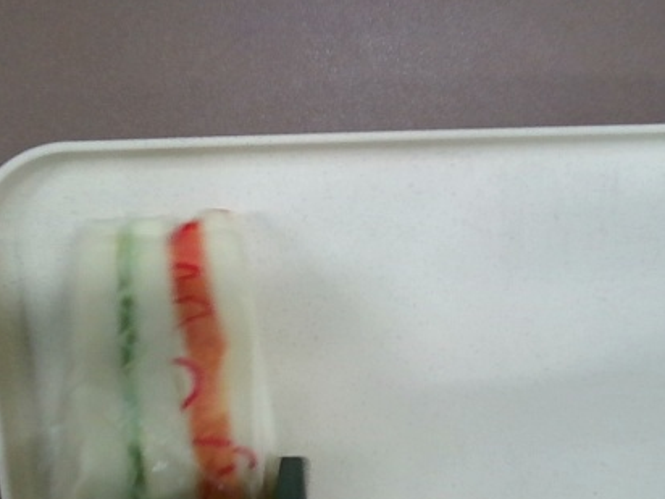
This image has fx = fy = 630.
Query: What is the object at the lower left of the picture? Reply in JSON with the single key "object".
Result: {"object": "a pale, layered item with a green stripe and an orange-red stripe, resembling a wrapped sandwich"}
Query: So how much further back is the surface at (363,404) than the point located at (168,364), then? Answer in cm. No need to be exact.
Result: 5 cm
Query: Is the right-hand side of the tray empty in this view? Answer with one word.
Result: Yes
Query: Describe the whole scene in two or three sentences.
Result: A pale tray with a rounded corner and a raised rim lies on a plain brownish-grey surface. On its left side is a whitish layered item with green and orange-red stripes, looking a bit like a wrapped sandwich. The rest of the visible tray is mostly empty, apart from a small dark tip poking in at the bottom edge.
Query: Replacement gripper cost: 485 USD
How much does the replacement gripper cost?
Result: The replacement gripper costs 485 USD.
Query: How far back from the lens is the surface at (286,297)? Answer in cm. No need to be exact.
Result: 23 cm
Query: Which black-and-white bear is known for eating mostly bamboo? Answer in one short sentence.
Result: The giant panda is known for eating mostly bamboo.
